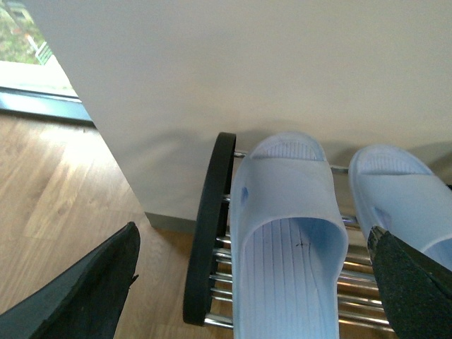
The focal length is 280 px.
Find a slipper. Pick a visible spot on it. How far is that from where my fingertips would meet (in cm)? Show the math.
Where the fingertips would meet: at (250, 232), depth ≈ 10.2 cm
Slipper: at (289, 240), depth ≈ 26.1 cm
Forward = object depth − fingertip depth = 26.1 − 10.2 = 15.9 cm
Right of the fingertips ≈ 5.1 cm
Down from the fingertips ≈ 4.1 cm
Total distance = √(forward² + right² + down²) = √(15.9² + 5.1² + 4.1²) = 17.2 cm
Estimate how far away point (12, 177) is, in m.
0.83
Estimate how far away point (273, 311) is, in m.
0.23
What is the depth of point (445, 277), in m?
0.07
